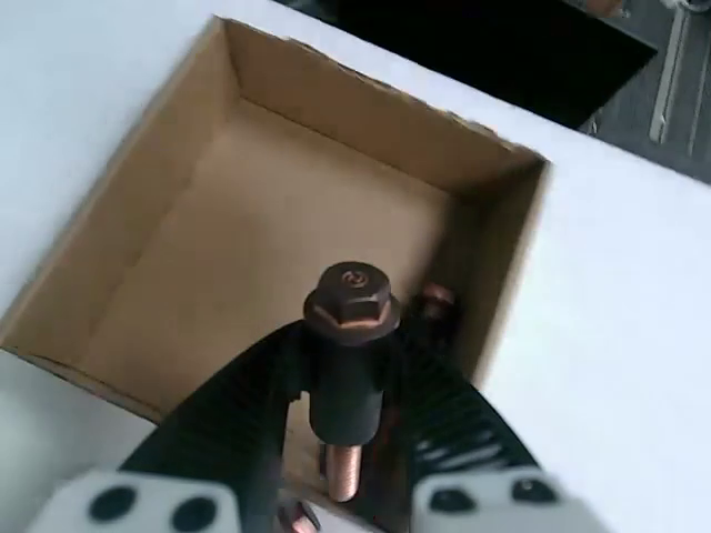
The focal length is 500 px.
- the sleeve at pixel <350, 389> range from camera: 0.117 m
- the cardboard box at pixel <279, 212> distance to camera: 0.249 m
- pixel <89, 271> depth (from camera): 0.198 m
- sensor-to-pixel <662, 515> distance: 0.220 m
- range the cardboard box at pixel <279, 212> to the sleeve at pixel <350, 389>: 0.149 m
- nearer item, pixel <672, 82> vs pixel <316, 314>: Pixel <316, 314>
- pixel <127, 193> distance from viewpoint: 0.204 m
